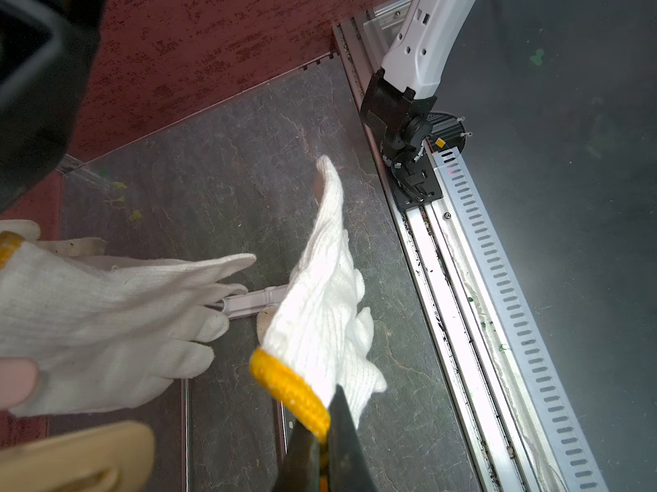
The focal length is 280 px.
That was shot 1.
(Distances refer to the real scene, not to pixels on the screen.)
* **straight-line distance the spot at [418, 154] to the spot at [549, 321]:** 29.0 centimeters.
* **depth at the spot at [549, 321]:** 37.9 centimeters.
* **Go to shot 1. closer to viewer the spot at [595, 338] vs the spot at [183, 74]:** The spot at [595, 338].
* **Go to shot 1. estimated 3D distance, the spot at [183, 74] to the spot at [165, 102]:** 8.6 centimeters.
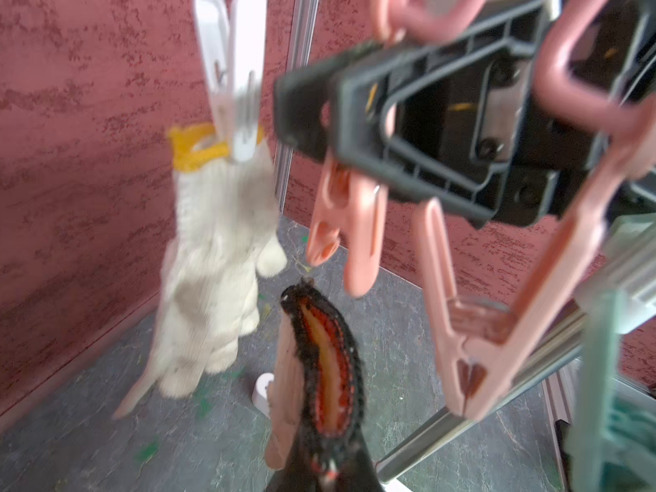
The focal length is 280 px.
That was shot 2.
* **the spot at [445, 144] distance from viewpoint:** 10.0 centimeters.
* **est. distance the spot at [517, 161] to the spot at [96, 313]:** 52.4 centimeters.
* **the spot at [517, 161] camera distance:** 10.2 centimeters.
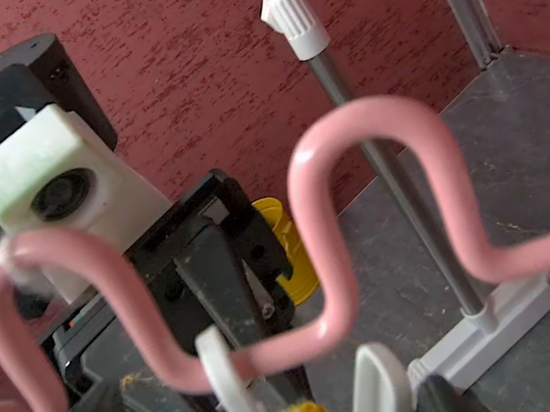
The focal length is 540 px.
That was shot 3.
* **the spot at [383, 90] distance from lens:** 90.7 centimeters.
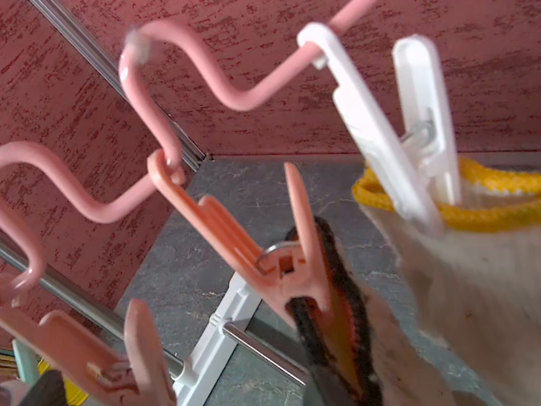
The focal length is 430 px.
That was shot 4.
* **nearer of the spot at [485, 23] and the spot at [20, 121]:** The spot at [485, 23].
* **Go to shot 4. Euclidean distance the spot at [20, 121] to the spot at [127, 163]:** 25.0 centimeters.
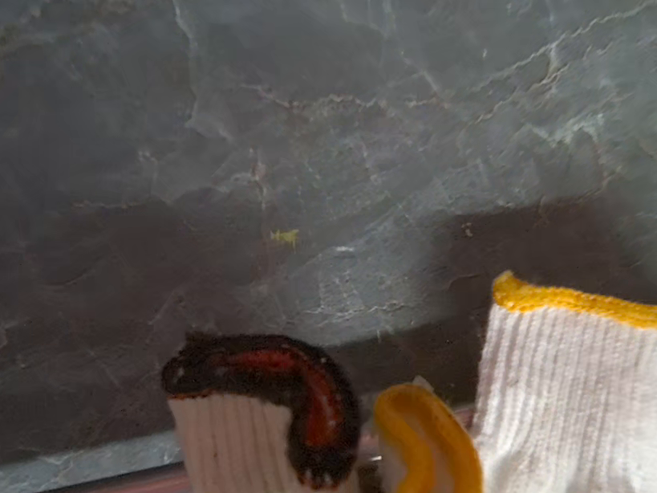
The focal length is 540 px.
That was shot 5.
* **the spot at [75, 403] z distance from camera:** 18.1 centimeters.
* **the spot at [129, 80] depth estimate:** 19.2 centimeters.
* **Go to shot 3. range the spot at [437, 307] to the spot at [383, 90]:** 38.2 centimeters.
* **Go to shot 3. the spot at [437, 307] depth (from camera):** 66.1 centimeters.
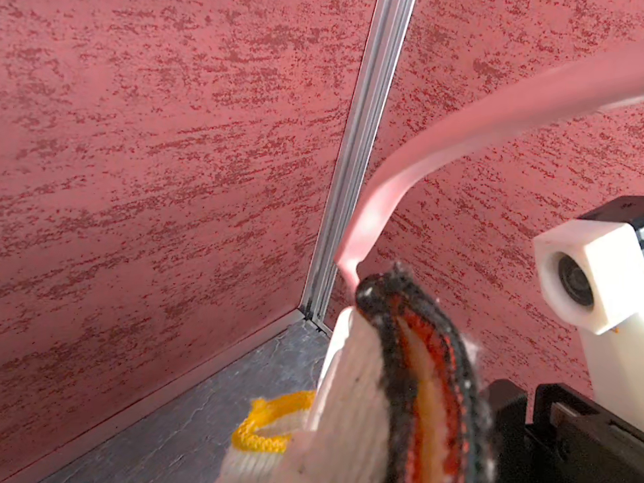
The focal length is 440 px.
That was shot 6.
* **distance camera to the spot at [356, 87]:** 59.3 centimeters.
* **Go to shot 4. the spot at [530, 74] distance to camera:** 48.9 centimeters.
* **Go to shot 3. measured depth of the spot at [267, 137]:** 85.2 centimeters.
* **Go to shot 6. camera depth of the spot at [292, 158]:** 57.7 centimeters.
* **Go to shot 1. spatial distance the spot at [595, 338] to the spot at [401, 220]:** 28.5 centimeters.
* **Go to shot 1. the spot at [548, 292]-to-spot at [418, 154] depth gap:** 7.1 centimeters.
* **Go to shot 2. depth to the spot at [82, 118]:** 27.9 centimeters.
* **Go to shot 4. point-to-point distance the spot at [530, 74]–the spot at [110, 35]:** 67.3 centimeters.
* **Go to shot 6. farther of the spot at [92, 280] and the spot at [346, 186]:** The spot at [346, 186].
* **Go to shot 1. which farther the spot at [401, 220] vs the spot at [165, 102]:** The spot at [165, 102].
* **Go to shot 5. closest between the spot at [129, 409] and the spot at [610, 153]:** The spot at [129, 409].
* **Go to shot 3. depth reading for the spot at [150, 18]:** 72.0 centimeters.
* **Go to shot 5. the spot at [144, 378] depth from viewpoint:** 18.5 centimeters.
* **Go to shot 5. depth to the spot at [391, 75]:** 20.4 centimeters.
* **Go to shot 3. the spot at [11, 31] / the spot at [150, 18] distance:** 17.8 centimeters.
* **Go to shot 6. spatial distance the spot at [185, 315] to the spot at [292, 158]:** 21.7 centimeters.
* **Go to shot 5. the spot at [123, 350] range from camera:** 18.5 centimeters.
